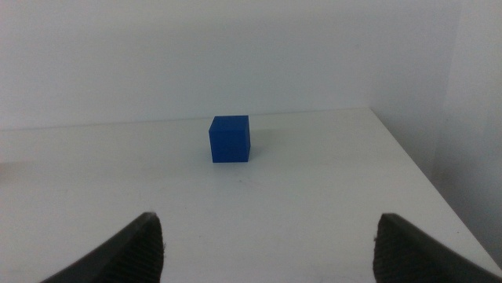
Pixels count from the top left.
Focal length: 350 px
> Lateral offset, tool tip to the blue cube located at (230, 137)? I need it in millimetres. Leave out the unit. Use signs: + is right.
-34
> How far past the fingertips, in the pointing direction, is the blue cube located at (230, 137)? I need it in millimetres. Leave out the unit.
346
